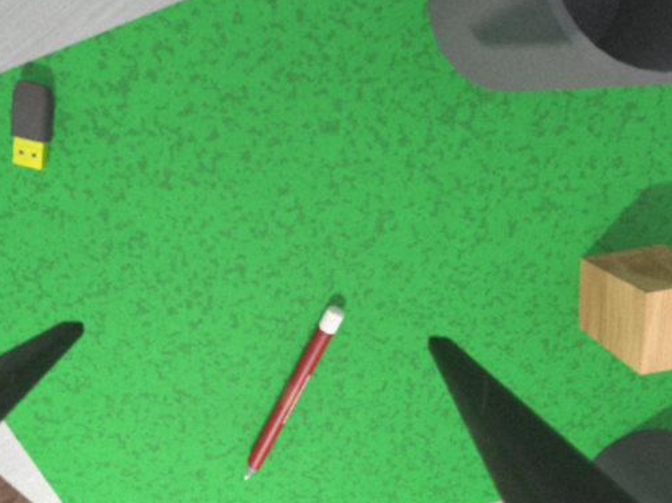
### vertical distance from gripper axis to the pen (tool frame)? Reply in plain English.
Move 8.5 cm down.

### vertical distance from gripper axis to the plug (tool frame)? Reply in plain English.
Move 4.8 cm up.

### vertical distance from gripper axis to the point at (3, 47) (tool frame)? Reply in plain English.
Move 7.8 cm up.

### vertical distance from gripper axis to the point at (632, 410) (tool frame)? Reply in plain English.
Move 11.0 cm down.

### vertical distance from gripper axis to the point at (605, 108) (tool frame)? Reply in plain English.
Move 5.4 cm up.

### What depth would a depth sensor at the camera report for the plug? Reply in plain English.
I'd estimate 17.1 cm.

### Forward distance along the tool axis, fingertips to the point at (632, 410)? Reply in plain English.
11.4 cm or so.

